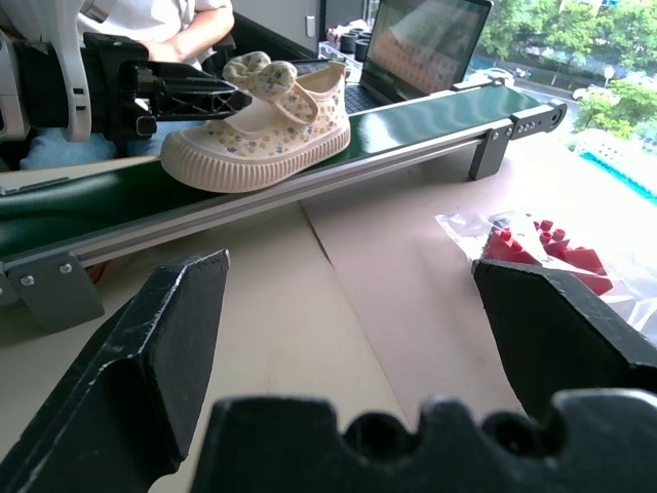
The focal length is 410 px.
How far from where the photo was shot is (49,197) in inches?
12.23

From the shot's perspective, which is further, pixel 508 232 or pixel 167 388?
pixel 508 232

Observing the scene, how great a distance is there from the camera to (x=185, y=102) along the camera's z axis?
11.13 inches

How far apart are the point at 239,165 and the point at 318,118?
0.083m

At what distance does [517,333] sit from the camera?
0.082 m

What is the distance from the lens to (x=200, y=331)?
79 mm

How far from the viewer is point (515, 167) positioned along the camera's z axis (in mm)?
501

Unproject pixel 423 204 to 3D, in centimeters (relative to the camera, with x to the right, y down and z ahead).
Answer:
(10.5, -4.4, 43.5)

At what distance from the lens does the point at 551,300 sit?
0.071 meters

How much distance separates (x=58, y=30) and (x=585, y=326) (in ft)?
0.957

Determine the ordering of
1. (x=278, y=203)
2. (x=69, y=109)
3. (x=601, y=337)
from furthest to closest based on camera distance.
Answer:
(x=278, y=203) → (x=69, y=109) → (x=601, y=337)

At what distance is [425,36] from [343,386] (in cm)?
84.8

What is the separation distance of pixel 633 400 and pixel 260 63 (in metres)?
0.321

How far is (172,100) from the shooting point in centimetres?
27.7

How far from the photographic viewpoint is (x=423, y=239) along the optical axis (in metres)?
0.391

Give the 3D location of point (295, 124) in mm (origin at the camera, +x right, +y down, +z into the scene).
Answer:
(-24, -99, 334)

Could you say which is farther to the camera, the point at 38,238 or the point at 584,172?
the point at 584,172

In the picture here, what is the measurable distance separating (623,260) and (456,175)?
19.2 cm

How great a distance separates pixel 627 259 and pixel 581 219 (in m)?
0.065

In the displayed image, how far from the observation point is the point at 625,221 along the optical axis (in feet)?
1.374

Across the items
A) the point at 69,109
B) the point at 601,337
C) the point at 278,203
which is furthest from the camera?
the point at 278,203

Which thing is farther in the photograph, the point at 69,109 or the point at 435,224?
the point at 435,224

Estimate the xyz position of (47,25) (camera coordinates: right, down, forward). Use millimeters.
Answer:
(-161, -128, 235)
